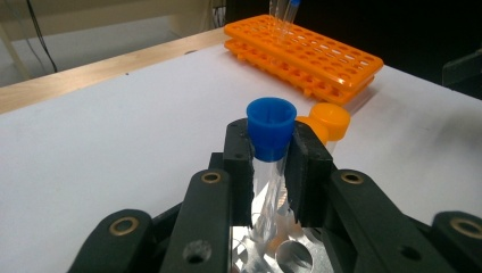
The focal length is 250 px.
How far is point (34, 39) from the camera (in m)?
1.20
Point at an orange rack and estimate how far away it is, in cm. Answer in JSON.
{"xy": [325, 67], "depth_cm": 34.6}
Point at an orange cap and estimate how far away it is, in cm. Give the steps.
Position in the image: (330, 115)
Opposite edges: (320, 104), (344, 134)
Span in pixels = sqrt((344 - 320)**2 + (134 - 104)**2) = 38 px
Physical span ~ 2.0 cm
Depth = focal length * physical span / span in pixels = 250 * 2.0 / 38 = 13.2 cm
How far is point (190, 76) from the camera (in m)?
0.38
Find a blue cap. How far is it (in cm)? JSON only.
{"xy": [263, 134], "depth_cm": 8.8}
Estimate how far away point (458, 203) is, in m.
0.25
